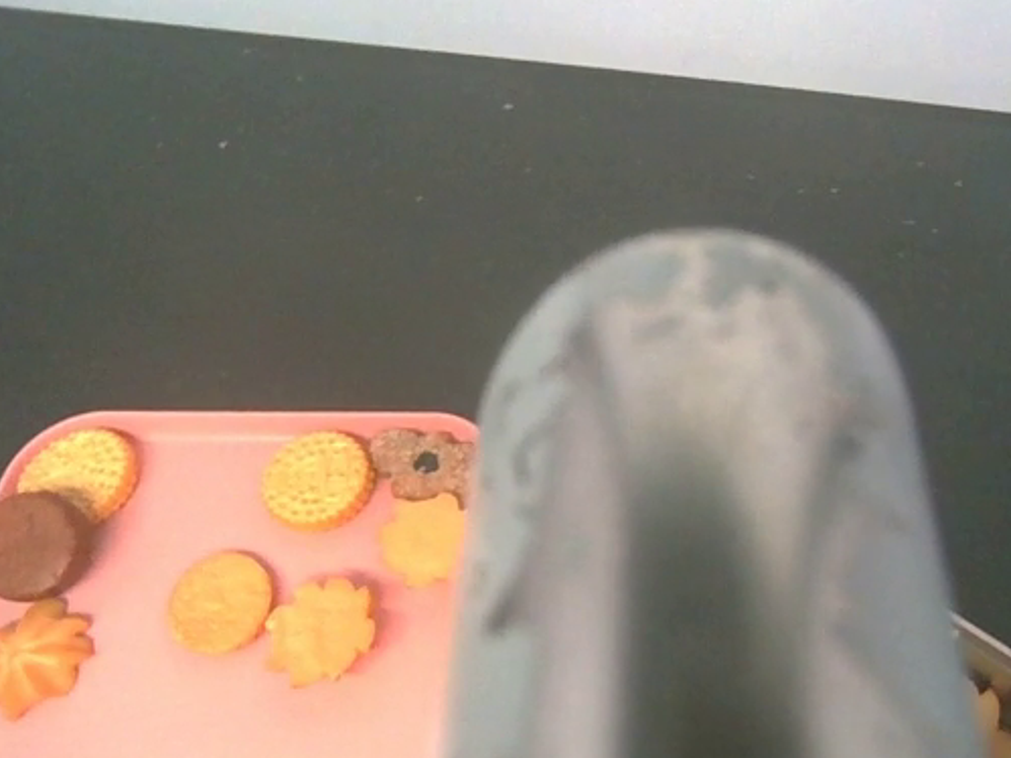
What's the orange cookie @ (219, 600)'s width (cm)? Just the number. 4.1
Find the depth of the orange cookie @ (219, 600). [cm] Just the number. 34.8
Depth estimate for the dark brown cookie @ (29, 558), please. [cm] Just the number. 34.5
